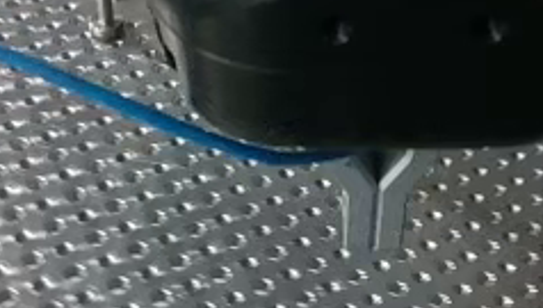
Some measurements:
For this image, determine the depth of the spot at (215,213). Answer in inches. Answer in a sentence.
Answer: From the lens, the spot at (215,213) is about 13.3 in away.
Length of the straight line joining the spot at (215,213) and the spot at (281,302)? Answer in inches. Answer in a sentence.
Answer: The spot at (215,213) and the spot at (281,302) sit about 2.3 in from each other.
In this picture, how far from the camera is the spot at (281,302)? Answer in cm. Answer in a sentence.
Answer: The camera is separated from the spot at (281,302) by 30.7 cm.
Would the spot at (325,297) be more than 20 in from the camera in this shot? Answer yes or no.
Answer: No.
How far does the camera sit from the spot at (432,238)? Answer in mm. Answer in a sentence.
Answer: In camera coordinates, the spot at (432,238) has a depth of 338 mm.
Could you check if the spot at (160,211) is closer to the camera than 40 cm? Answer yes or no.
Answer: Yes.
